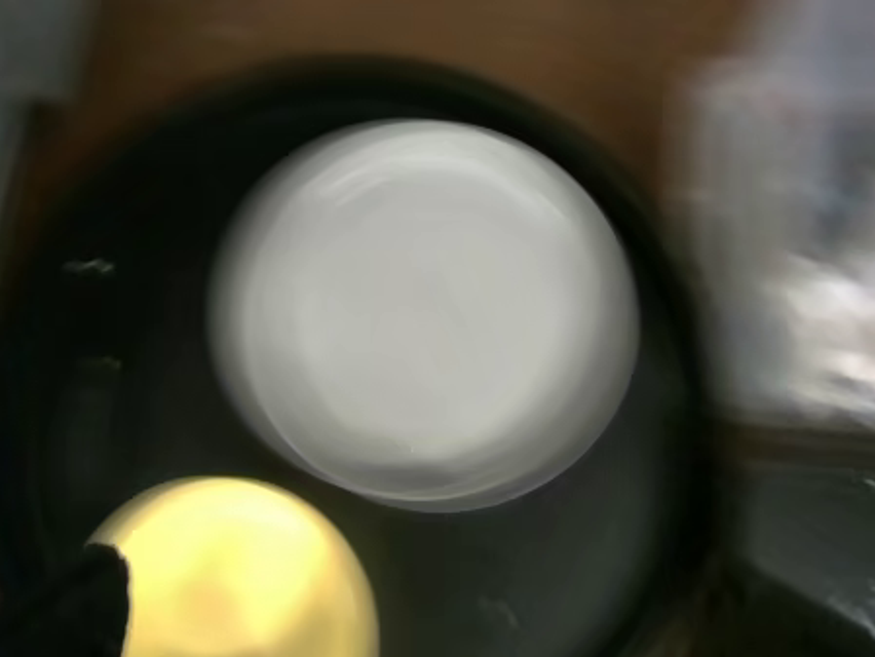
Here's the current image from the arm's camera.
Ignoring left-right and up-down, how far ahead of the fingers along the tool axis is the yellow bowl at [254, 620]? Answer in centimeters. Leave out the unit. Answer: 13.4
Should you shift left or right to be lined up with the yellow bowl? Answer: left
